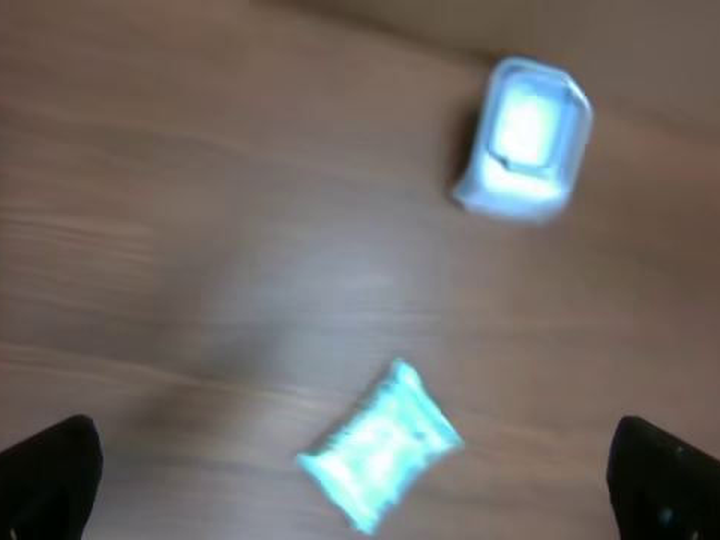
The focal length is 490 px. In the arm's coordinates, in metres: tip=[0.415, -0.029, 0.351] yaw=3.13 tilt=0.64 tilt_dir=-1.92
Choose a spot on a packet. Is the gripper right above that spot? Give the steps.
Packet: pixel (381, 441)
Where the gripper would land: (248, 363)
Offset right in the picture ≈ 0.118 m
Offset up in the picture ≈ -0.068 m
Picture right, in the arm's axes = (cos(yaw), sin(yaw)) = (cos(3.13), sin(3.13)) = (-1.000, 0.012)
Picture up, in the arm's axes = (-sin(yaw), cos(yaw)) = (-0.012, -1.000)
Move = offset right · picture right + offset up · picture up = 0.118 · (-1.000, 0.012) + (-0.068) · (-0.012, -1.000) = (-0.117, 0.069) m
New position = tip + move = (0.415, -0.029) + (-0.117, 0.069) = (0.298, 0.040) m
Length of the move = √((-0.117)² + 0.069²) = 0.136 m
Lined up (within 0.02 m)? 0.136 ≥ 0.02, so no
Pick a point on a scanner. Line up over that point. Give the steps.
Scanner: pixel (524, 138)
Where the gripper would land: (248, 363)
Offset right in the picture ≈ 0.238 m
Offset up in the picture ≈ 0.209 m
Picture right, in the arm's axes = (cos(yaw), sin(yaw)) = (cos(3.13), sin(3.13)) = (-1.000, 0.012)
Picture up, in the arm's axes = (-sin(yaw), cos(yaw)) = (-0.012, -1.000)
Move = offset right · picture right + offset up · picture up = 0.238 · (-1.000, 0.012) + 0.209 · (-0.012, -1.000) = (-0.241, -0.206) m
New position = tip + move = (0.415, -0.029) + (-0.241, -0.206) = (0.174, -0.235) m
Length of the move = √((-0.241)² + (-0.206)²) = 0.317 m
Already lined up (within 0.02 m)? 0.317 ≥ 0.02, so no
